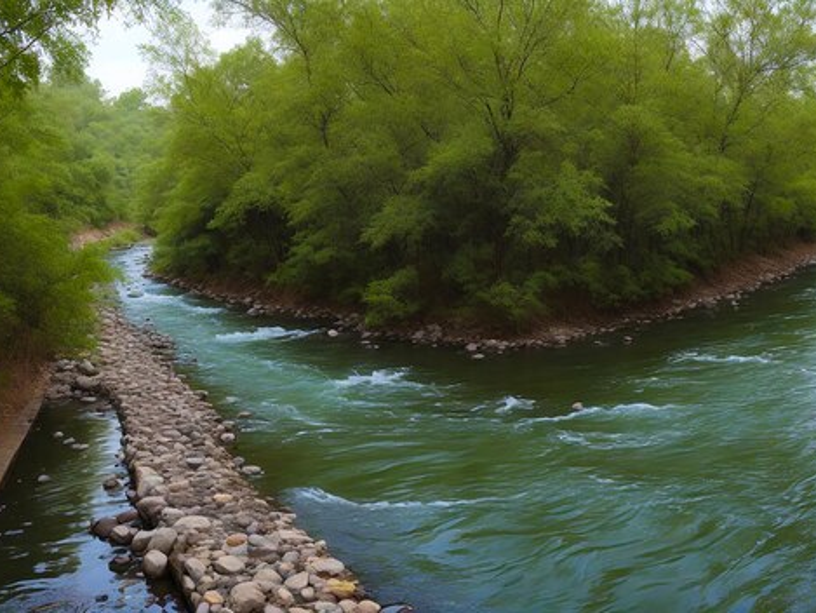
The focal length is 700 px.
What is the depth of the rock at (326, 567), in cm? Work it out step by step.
Endpoints: (308, 566), (344, 566)
Actual size ≈ 38.3 cm
Apparent size = 344 - 308 = 36 px
Distance from the camera = focal length · actual size / apparent size = 700 · 38.3 / 36 = 744.7 cm
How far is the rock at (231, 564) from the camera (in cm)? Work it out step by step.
Endpoints: (212, 564), (245, 564)
Actual size ≈ 33.3 cm
Apparent size = 245 - 212 = 33 px
Distance from the camera = focal length · actual size / apparent size = 700 · 33.3 / 33 = 706.4 cm
